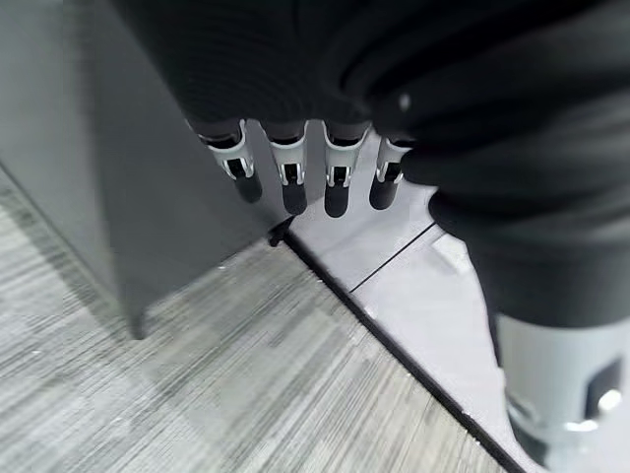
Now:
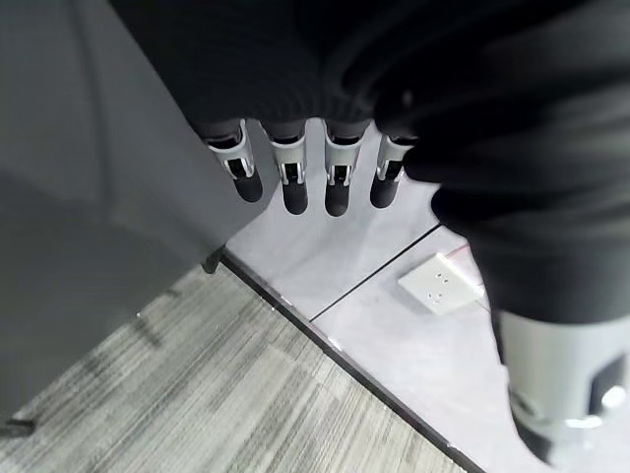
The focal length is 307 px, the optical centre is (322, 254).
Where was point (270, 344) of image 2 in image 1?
[316, 307]
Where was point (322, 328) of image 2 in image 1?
[360, 298]
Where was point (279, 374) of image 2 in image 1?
[323, 331]
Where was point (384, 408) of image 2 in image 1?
[407, 375]
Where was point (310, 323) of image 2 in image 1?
[350, 294]
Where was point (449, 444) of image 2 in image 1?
[463, 412]
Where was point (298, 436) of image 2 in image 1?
[337, 380]
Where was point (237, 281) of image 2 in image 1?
[294, 255]
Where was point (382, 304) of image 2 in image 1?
[416, 269]
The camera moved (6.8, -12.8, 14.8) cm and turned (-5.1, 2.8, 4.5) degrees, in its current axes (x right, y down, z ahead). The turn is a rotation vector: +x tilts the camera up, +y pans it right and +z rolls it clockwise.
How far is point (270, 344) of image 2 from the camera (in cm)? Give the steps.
Match in image 1: (316, 307)
Lens distortion: small
Corrected for the turn = (316, 307) rotated by (5.1, -2.8, -4.5) degrees = (304, 280)
Shift in y = 280 - 344 = -64 px
Pixels from centre = 280 - 254 = 26 px
Depth = (focal length * move down - pixels from centre * move ahead) / shift = (307 * (-12.8) - 26 * 14.8) / (-64) = (-3929.6 - 384.8) / (-64) = -4314.4 / (-64) = 67.4 cm
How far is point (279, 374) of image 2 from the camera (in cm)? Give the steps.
Match in image 1: (323, 331)
Lens distortion: small
Corrected for the turn = (323, 331) rotated by (5.1, -2.8, -4.5) degrees = (313, 303)
Shift in y = 303 - 374 = -71 px
Pixels from centre = 303 - 254 = 49 px
Depth = (focal length * move down - pixels from centre * move ahead) / shift = (307 * (-12.8) - 49 * 14.8) / (-71) = (-3929.6 - 725.2) / (-71) = -4654.8 / (-71) = 65.6 cm
